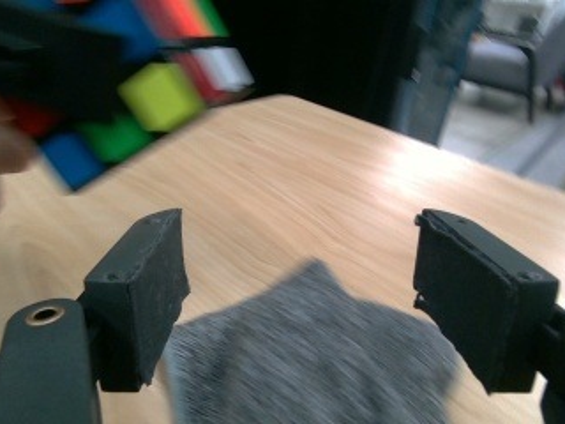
**quick check: the spot at (327, 20) or the spot at (493, 43) closer to cam?**
The spot at (327, 20).

**Say how far the spot at (493, 251) is from the spot at (94, 78).**
0.12 m.

**Between the spot at (493, 251) and the spot at (375, 83), which is further from where the shot was taken?**
The spot at (375, 83).

**How far off is the spot at (94, 78) from whoever took this picture?**
0.12 m.

**between the spot at (368, 50) and the spot at (339, 384) which is further from camera**
The spot at (368, 50).

**distance from the spot at (375, 83) to the spot at (368, 50)?**
0.12 m.

**Calculate the distance from the spot at (493, 43) to the spot at (339, 384).**
3.10 m.

